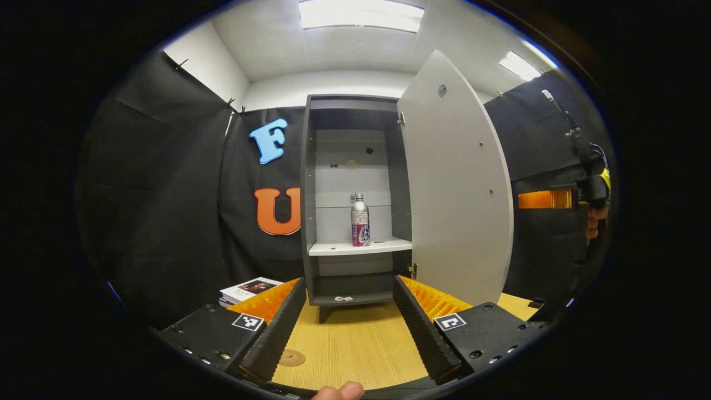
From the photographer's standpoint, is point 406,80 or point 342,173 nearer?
point 342,173

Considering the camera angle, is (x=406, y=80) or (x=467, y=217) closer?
(x=467, y=217)

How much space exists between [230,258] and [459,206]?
1.126 metres

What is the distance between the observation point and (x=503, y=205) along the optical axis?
0.698ft

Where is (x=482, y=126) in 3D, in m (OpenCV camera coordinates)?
(0.238, -0.156, 0.238)

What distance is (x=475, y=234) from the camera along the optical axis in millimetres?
275

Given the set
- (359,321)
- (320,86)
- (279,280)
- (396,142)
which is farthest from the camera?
(320,86)

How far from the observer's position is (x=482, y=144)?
247mm

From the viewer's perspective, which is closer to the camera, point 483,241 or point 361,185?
point 483,241

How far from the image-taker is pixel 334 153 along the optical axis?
81.1cm

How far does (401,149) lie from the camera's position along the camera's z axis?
622mm

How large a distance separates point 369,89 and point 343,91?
10.35 inches

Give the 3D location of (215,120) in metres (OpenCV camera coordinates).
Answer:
(-0.956, -0.627, 0.819)

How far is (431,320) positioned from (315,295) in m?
0.563

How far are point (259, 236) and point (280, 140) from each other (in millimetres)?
700

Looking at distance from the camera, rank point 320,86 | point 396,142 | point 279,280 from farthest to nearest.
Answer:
point 320,86 → point 279,280 → point 396,142

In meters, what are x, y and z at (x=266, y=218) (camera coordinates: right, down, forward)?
(-0.479, 0.109, 0.885)

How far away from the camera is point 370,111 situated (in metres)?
0.596

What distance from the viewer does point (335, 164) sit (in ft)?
2.643

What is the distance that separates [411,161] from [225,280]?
117.9 centimetres

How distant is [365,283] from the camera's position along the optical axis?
0.632 m

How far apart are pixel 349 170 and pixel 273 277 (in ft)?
2.510

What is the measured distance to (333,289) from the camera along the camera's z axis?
1.893 ft
